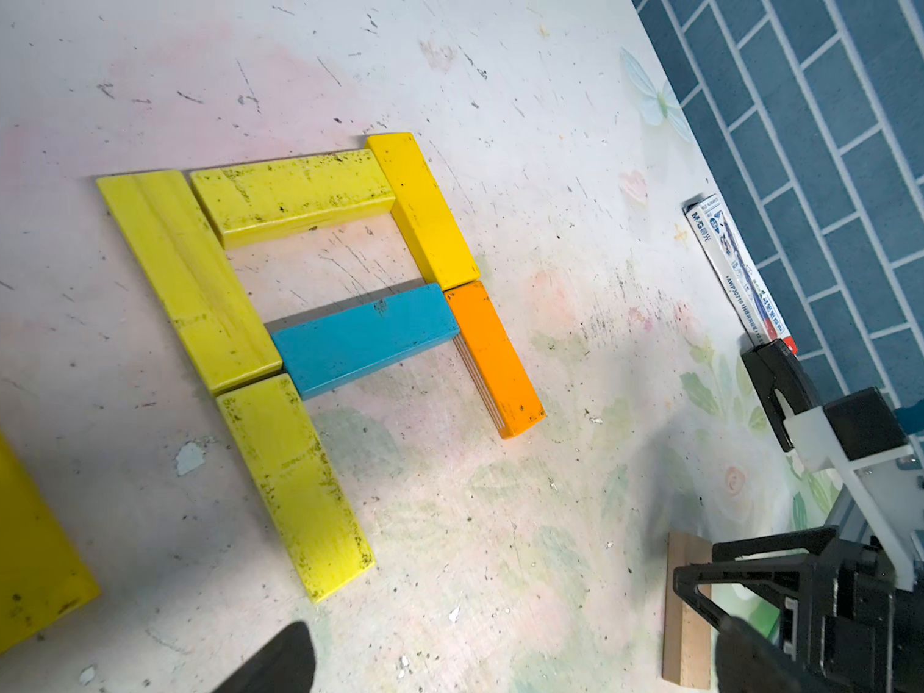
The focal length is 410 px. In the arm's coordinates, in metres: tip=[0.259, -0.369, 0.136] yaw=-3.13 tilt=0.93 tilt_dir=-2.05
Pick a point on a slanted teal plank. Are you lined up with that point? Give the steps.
Slanted teal plank: pixel (334, 349)
Going straight down, the gripper lands at: (375, 579)
Gap right in the image ~ -0.033 m
Gap up in the image ~ 0.096 m
Image right, in the arm's axes = (cos(yaw), sin(yaw)) = (cos(-3.13), sin(-3.13)) = (-1.000, -0.012)
Image up, in the arm's axes = (-sin(yaw), cos(yaw)) = (0.012, -1.000)
Move = gap right * image right + gap up * image up = -0.033 * (-1.000, -0.012) + 0.096 * (0.012, -1.000) = (0.034, -0.096) m
New position = tip + move = (0.259, -0.369) + (0.034, -0.096) = (0.293, -0.465) m
Length of the move = sqrt(0.034**2 + (-0.096)**2) = 0.102 m
Lined up (within 0.02 m)? 0.102 >= 0.02, so no
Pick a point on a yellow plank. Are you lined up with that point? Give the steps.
Yellow plank: pixel (151, 202)
Going straight down, the gripper lands at: (375, 579)
Gap right in the image ~ -0.109 m
Gap up in the image ~ 0.140 m
Image right, in the arm's axes = (cos(yaw), sin(yaw)) = (cos(-3.13), sin(-3.13)) = (-1.000, -0.012)
Image up, in the arm's axes = (-sin(yaw), cos(yaw)) = (0.012, -1.000)
Move = gap right * image right + gap up * image up = -0.109 * (-1.000, -0.012) + 0.140 * (0.012, -1.000) = (0.111, -0.139) m
New position = tip + move = (0.259, -0.369) + (0.111, -0.139) = (0.370, -0.508) m
Length of the move = sqrt(0.111**2 + (-0.139)**2) = 0.178 m
Lined up (within 0.02 m)? 0.178 >= 0.02, so no
